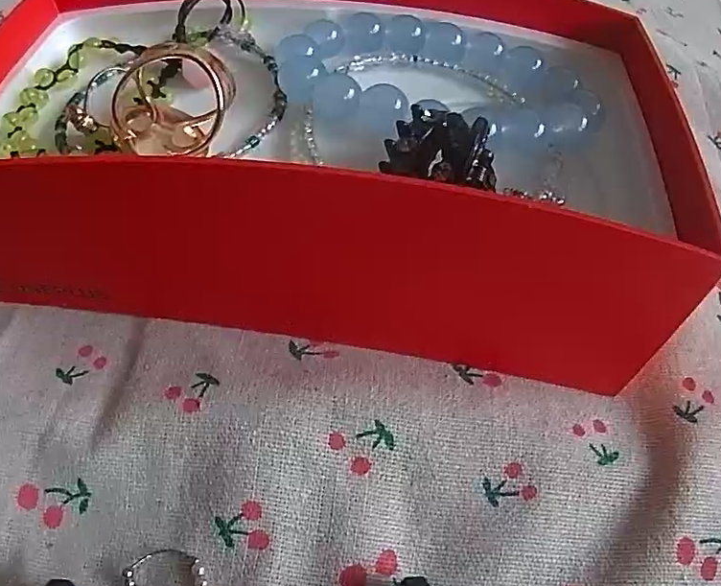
The dark hair clip seen at (x=436, y=150) appears at a camera distance of 11cm.
The cherry-print cloth seen at (x=452, y=521) is at a depth of 12cm.
Measured from the camera, the red box seen at (x=306, y=252) is 12cm away.
Ranking the point at (x=109, y=424) and the point at (x=85, y=63) by depth, the farther comes out as the point at (x=85, y=63).
